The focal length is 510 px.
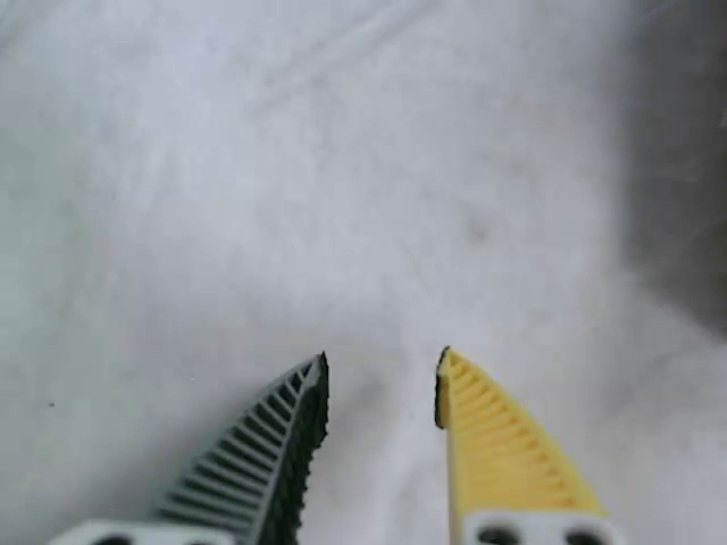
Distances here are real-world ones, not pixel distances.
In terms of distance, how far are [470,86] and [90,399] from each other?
5.99 inches

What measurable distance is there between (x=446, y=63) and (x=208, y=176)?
0.283 feet

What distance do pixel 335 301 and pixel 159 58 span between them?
99 mm

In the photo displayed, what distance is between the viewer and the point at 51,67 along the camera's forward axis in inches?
6.52

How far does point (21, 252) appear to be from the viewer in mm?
154

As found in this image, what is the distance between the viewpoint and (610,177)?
0.163m

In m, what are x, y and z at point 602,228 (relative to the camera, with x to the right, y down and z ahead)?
(0.074, -0.014, 0.161)

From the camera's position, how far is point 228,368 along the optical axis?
0.152m

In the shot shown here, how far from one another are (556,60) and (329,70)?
2.93 inches

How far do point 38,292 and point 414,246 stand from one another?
0.374 ft

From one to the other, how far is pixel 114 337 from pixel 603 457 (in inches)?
5.90

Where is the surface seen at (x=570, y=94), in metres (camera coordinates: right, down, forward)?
(0.067, -0.059, 0.168)

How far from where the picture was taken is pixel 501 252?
0.159 meters

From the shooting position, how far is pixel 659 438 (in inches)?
6.02

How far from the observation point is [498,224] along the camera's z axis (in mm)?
161

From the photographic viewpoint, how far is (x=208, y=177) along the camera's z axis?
0.162m

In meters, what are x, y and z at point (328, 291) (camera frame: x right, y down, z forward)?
(-0.011, 0.005, 0.157)

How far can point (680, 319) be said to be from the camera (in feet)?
0.512
